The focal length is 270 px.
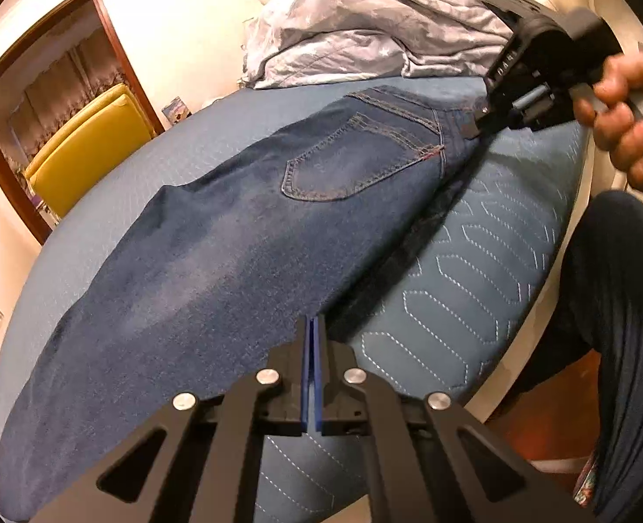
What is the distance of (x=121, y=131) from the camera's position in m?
1.136

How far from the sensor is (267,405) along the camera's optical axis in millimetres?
69

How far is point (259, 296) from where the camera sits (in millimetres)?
157

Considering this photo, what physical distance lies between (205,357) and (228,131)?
22.90 inches

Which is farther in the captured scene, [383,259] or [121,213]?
[121,213]

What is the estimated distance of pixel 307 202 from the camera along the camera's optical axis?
0.674 ft

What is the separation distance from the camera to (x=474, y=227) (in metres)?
0.157

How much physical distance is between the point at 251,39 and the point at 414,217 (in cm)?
152.8

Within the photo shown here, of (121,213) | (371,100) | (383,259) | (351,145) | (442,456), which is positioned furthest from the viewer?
(121,213)

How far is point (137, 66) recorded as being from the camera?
1374 millimetres

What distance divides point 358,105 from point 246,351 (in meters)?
0.347

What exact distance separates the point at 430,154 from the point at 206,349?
0.228 metres

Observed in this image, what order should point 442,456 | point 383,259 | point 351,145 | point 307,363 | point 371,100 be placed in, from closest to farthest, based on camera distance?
1. point 442,456
2. point 307,363
3. point 383,259
4. point 351,145
5. point 371,100

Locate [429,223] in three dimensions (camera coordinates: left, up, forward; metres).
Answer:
(-0.072, 0.025, 0.169)

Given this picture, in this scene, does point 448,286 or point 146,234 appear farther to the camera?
point 146,234

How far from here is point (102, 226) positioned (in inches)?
17.23

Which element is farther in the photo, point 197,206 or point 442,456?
point 197,206

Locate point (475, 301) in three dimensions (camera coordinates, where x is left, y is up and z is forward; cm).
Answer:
(-8.3, -2.2, 12.8)

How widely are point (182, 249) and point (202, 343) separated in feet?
0.366

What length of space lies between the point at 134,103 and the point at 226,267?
171.3cm

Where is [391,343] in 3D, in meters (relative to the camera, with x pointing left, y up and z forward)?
(-0.035, -0.041, 0.127)

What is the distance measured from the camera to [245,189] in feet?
0.822

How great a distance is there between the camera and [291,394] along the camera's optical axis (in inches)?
2.86
